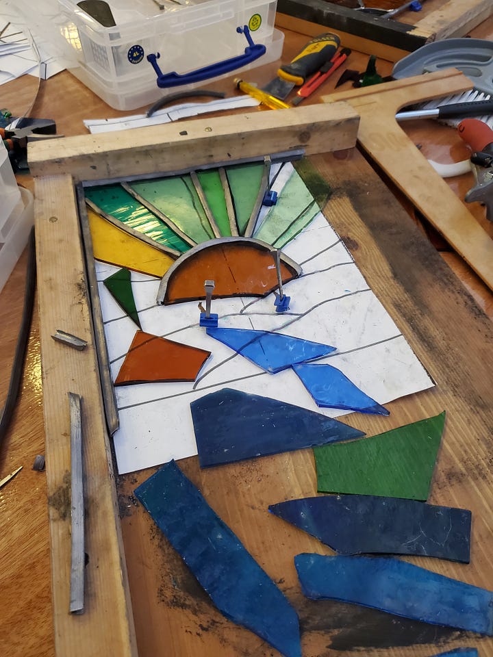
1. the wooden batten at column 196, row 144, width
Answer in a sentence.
A gripper closing on the wooden batten at column 196, row 144 needs an opening of about 4.5 cm.
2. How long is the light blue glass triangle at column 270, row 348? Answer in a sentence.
At full length, the light blue glass triangle at column 270, row 348 measures close to 10.2 cm.
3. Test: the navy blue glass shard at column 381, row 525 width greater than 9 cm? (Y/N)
N.
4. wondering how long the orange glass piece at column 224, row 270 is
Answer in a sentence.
Measured end to end, the orange glass piece at column 224, row 270 is approximately 11.7 cm.
